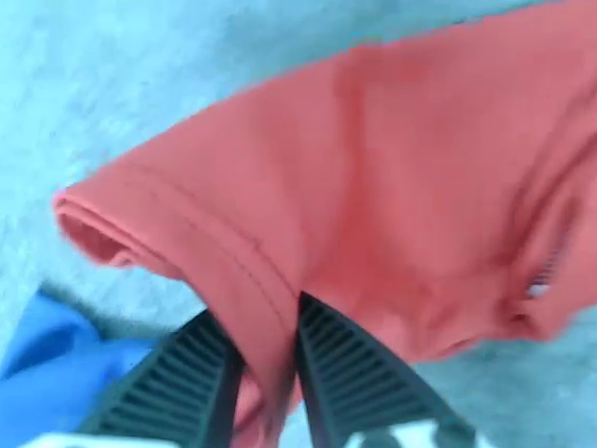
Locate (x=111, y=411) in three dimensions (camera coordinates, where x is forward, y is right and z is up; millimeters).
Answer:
(83, -33, -33)

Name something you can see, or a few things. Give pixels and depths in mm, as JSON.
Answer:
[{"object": "red shirt", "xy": [404, 195], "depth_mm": 204}, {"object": "blue cloth", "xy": [39, 383], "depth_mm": 213}]

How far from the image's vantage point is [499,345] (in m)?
0.23

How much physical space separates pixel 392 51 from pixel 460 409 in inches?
6.87

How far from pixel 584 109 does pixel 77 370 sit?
24.9 centimetres

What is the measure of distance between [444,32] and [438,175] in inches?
2.42

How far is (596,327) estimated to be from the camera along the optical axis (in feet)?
0.74

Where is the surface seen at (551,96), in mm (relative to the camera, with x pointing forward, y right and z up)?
(196, 105, 53)

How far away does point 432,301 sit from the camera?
8.29 inches

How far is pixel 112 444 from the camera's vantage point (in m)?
0.07

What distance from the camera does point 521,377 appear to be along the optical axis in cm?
23.2

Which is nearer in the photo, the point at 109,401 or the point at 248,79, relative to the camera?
the point at 109,401

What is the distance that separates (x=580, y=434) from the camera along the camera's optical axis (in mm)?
234

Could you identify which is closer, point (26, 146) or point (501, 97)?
point (501, 97)

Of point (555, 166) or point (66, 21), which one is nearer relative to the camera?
point (555, 166)

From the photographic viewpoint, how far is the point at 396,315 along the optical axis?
0.21 metres

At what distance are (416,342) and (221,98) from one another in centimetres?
14.3

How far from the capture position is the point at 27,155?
0.770 ft
